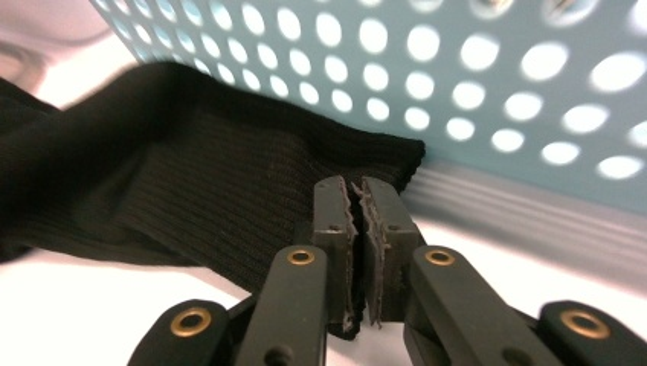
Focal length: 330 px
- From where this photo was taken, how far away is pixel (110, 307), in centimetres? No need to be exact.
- approximately 12 centimetres
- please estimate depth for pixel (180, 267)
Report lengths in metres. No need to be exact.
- approximately 0.11 metres
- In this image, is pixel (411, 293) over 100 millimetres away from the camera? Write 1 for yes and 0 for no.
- 0
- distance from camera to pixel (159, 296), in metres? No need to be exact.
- approximately 0.12 metres
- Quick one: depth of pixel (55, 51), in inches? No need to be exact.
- approximately 9 inches
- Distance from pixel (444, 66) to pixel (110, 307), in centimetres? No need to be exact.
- approximately 14 centimetres
